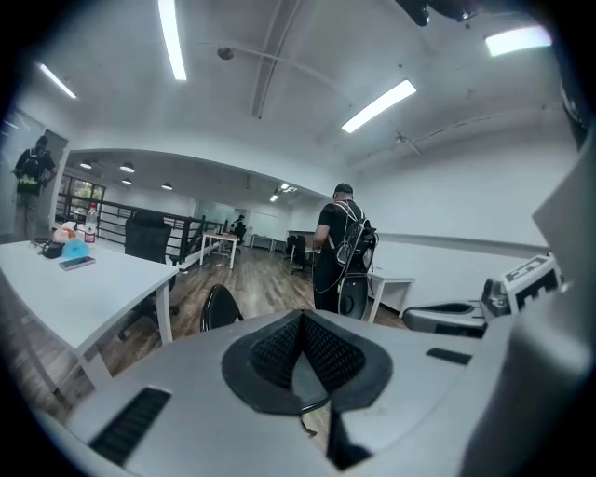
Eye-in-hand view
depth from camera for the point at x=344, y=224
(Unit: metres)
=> I'd estimate 1.16 metres.
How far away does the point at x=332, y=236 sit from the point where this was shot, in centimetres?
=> Depth: 120 centimetres.
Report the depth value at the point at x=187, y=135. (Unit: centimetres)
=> Maybe 202 centimetres.
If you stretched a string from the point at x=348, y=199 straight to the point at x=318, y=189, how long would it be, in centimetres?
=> Looks like 201 centimetres.
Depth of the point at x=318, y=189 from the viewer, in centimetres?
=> 316 centimetres or so.
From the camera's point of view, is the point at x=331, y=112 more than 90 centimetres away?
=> yes
